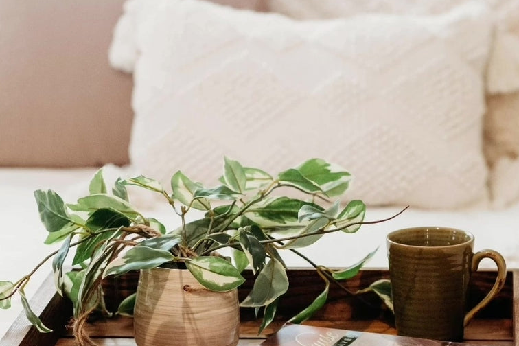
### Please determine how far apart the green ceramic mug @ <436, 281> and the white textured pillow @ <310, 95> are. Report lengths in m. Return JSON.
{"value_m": 0.648}

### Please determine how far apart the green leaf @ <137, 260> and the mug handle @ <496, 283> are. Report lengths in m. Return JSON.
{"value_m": 0.365}

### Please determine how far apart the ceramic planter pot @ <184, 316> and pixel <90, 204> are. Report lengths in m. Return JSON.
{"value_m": 0.139}

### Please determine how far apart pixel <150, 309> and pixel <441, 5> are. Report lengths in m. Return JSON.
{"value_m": 1.009}

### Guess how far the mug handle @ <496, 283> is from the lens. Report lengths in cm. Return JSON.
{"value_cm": 131.1}

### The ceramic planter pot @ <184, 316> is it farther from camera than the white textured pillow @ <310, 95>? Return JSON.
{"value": false}

